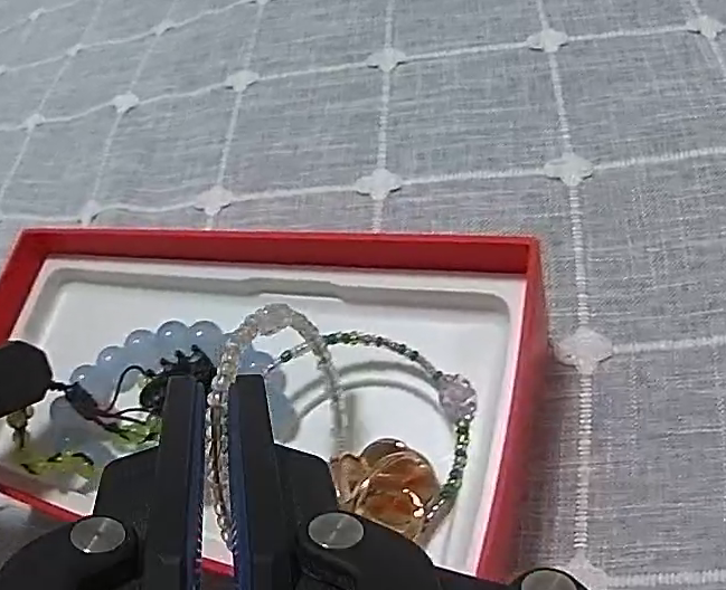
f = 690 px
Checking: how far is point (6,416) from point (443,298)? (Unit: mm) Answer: About 126 mm.
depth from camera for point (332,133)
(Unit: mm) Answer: About 281 mm.
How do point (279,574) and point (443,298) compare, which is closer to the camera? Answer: Point (279,574).
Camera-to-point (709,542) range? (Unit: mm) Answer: About 164 mm.
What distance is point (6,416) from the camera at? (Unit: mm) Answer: About 175 mm.
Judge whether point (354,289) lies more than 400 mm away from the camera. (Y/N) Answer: N.
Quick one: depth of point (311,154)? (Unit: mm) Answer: About 279 mm.
